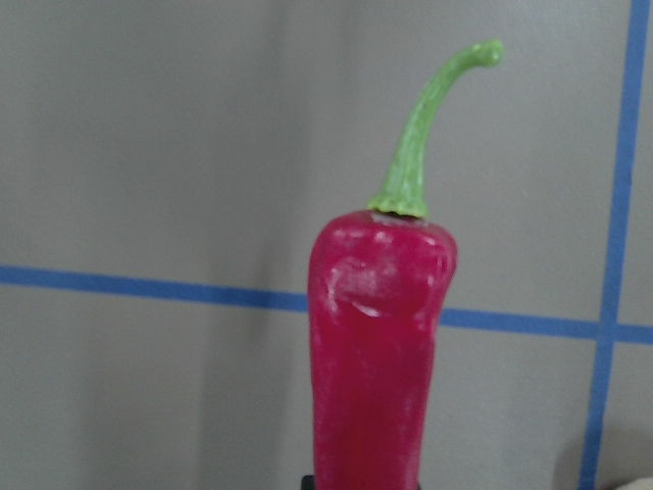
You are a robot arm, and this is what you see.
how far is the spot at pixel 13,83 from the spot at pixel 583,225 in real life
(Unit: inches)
12.2 inches
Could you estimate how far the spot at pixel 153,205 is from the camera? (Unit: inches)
9.9 inches
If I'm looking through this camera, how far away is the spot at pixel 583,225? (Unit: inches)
9.9 inches
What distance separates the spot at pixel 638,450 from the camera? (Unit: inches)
10.3 inches
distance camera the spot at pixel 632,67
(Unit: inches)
9.6 inches
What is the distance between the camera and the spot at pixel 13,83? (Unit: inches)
9.7 inches
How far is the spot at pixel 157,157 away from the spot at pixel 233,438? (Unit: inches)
6.2 inches
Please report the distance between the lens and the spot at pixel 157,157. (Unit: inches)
9.9 inches
